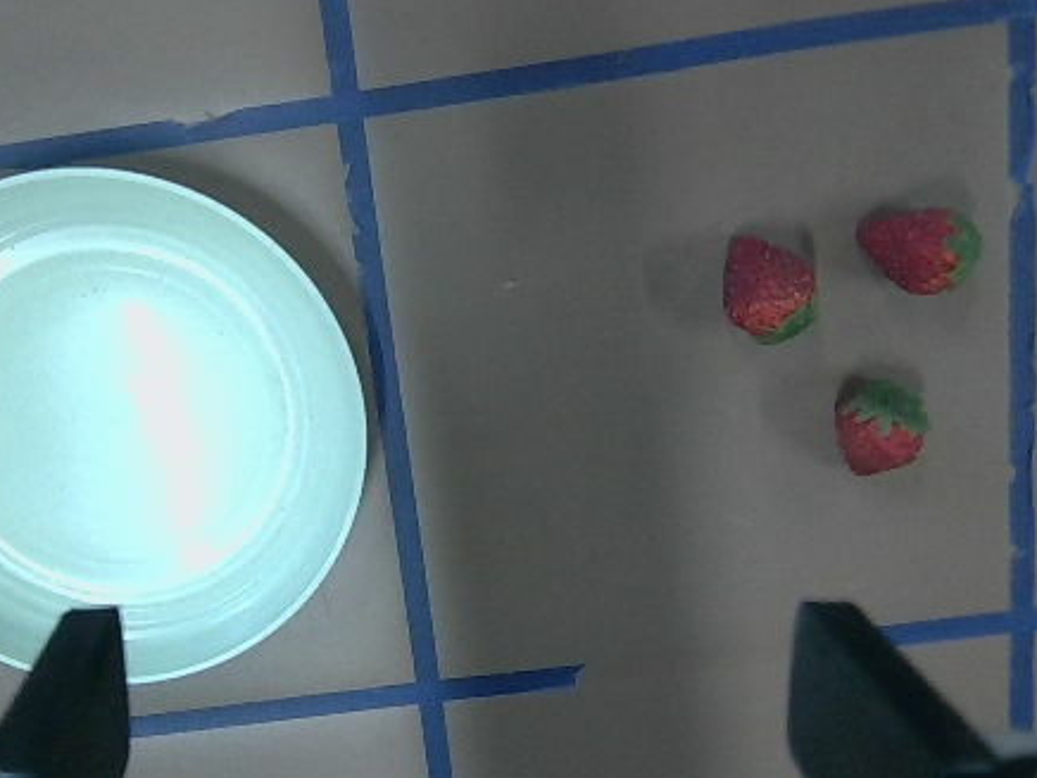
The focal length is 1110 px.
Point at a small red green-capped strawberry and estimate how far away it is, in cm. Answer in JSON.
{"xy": [924, 248], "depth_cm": 38.2}
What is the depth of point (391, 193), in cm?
40.9
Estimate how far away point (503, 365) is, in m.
0.424
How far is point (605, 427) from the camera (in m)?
0.429
